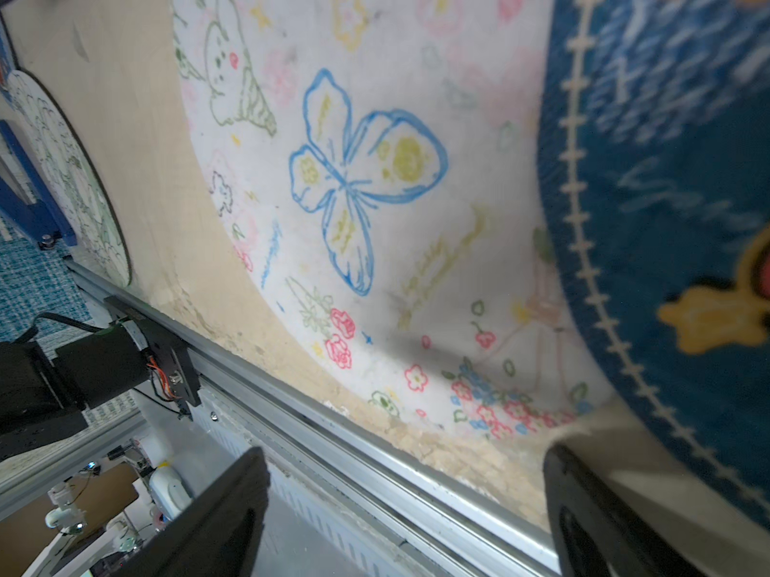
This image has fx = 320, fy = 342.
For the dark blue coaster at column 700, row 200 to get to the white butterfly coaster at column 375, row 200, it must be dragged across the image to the left.
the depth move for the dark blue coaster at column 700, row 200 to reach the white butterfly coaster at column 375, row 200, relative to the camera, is farther
